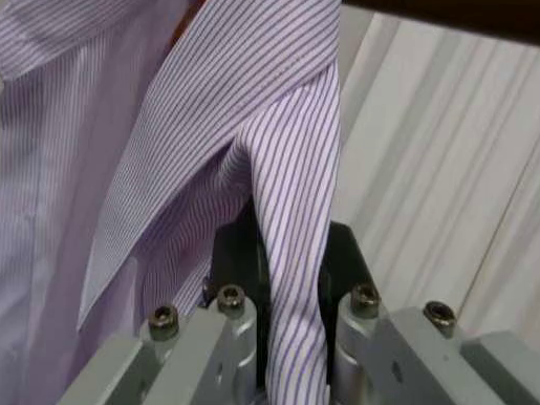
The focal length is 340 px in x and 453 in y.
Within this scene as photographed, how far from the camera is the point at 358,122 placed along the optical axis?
629mm

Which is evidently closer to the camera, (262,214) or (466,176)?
(262,214)

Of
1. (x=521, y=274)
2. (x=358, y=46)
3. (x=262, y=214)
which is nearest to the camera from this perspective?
(x=262, y=214)

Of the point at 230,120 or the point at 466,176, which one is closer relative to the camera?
the point at 230,120

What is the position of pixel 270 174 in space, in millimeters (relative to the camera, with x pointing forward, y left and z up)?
(108, 0, 6)

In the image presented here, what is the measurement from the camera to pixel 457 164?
1.686 feet

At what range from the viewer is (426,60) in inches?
22.72

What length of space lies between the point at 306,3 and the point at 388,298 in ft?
1.557

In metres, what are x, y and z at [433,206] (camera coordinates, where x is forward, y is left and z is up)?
(0.520, -0.240, -0.005)

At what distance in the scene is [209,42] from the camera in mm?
121

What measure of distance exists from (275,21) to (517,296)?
48.8 centimetres

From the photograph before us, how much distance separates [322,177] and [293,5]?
0.043 meters

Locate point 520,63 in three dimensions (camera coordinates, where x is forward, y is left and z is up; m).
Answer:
(0.499, -0.344, 0.143)

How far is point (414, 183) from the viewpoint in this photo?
54.3cm

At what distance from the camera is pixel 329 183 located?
10.9 cm

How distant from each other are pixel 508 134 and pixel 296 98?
49.1 centimetres

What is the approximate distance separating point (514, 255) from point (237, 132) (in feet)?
1.596

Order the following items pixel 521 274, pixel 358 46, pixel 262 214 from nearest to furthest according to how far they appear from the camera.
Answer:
pixel 262 214 → pixel 521 274 → pixel 358 46

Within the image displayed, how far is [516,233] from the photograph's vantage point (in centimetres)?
46.8

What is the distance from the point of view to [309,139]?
4.36 inches

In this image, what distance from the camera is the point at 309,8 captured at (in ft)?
0.374

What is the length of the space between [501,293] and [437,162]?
0.159 metres
